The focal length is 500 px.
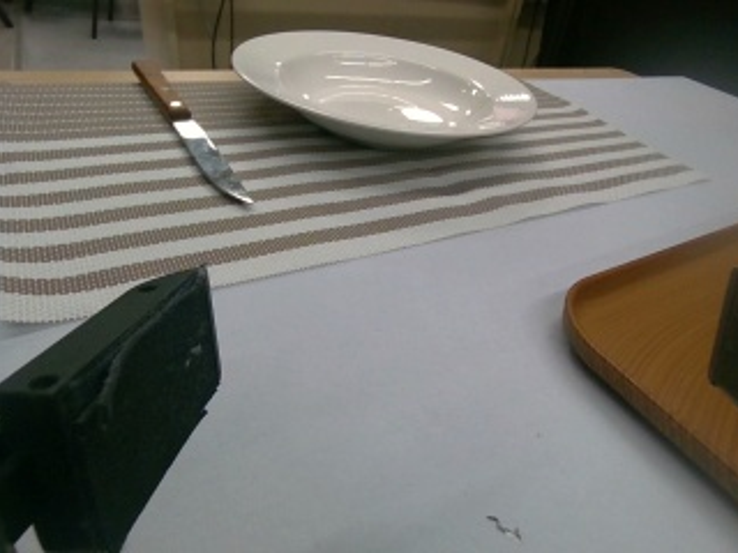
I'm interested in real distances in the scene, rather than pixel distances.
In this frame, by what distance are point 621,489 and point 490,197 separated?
0.185 meters

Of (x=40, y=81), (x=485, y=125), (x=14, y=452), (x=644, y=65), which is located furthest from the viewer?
(x=644, y=65)

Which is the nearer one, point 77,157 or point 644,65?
point 77,157

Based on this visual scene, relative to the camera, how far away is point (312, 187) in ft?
0.902

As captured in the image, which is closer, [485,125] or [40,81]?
[485,125]

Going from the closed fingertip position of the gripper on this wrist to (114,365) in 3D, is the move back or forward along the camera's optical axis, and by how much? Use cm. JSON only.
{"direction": "back", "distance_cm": 4.7}

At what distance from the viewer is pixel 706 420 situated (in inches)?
6.72

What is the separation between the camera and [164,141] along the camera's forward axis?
0.977 feet

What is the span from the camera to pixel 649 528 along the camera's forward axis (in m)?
0.139

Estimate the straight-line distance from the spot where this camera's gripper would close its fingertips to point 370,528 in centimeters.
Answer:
7.2

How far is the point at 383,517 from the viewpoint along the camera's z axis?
5.39 inches

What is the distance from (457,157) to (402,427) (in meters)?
0.219

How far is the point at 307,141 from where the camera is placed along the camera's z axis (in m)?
0.323

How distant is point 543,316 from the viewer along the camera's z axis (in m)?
0.212

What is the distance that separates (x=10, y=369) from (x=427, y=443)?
131 millimetres

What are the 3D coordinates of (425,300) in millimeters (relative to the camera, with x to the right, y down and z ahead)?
(24, 10, 212)

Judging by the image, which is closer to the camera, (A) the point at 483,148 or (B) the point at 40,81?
(A) the point at 483,148

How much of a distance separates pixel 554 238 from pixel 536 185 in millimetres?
63

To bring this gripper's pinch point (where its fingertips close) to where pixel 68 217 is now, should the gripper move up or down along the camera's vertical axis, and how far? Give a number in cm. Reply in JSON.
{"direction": "up", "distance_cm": 2.8}

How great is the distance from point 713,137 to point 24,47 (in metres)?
2.810

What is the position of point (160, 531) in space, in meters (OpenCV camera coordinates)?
(-0.052, 0.064, 0.130)

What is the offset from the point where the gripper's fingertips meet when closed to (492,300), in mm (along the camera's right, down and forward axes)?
(35, 9, 107)

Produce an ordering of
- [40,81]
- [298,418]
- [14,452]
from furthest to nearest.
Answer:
[40,81]
[298,418]
[14,452]

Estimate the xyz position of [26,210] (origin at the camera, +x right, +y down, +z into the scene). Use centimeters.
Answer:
(-14.8, -2.9, 22.9)

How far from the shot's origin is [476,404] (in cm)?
17.1

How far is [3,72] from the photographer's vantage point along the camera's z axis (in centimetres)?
41.6
